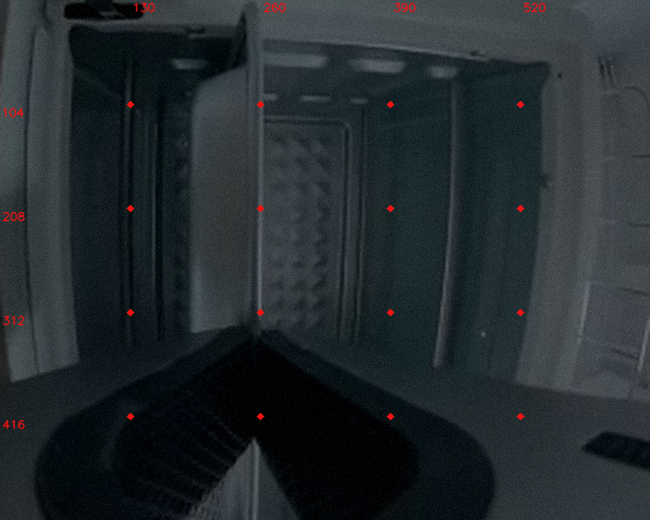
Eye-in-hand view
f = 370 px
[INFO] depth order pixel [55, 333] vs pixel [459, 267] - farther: pixel [459, 267]
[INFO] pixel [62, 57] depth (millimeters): 93
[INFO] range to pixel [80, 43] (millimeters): 106
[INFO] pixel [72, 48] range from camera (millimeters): 104
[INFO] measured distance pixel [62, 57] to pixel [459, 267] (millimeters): 236
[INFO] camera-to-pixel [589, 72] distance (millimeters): 153
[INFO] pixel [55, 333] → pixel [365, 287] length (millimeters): 316
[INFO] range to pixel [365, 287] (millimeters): 404
